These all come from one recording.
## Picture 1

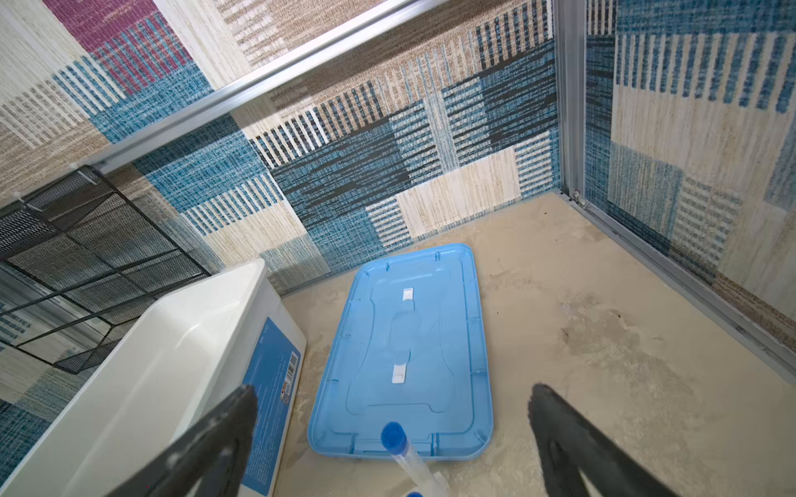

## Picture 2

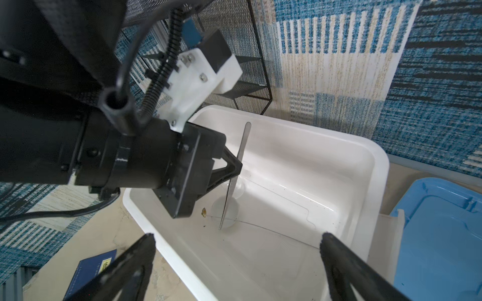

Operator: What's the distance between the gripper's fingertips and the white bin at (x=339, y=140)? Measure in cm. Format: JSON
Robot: {"result_cm": 19.3}
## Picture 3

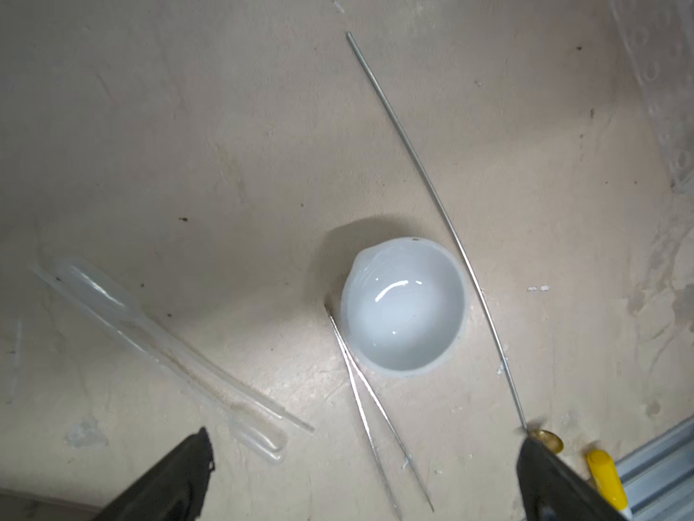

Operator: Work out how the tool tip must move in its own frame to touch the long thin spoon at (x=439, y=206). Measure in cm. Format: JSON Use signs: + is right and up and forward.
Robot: {"right_cm": 4.4, "up_cm": 4.1, "forward_cm": 11.0}
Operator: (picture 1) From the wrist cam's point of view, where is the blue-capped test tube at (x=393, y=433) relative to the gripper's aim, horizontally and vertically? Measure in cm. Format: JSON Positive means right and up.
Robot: {"right_cm": 0.1, "up_cm": -10.8}
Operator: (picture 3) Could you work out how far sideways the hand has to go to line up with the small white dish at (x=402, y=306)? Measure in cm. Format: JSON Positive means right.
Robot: {"right_cm": 2.2}
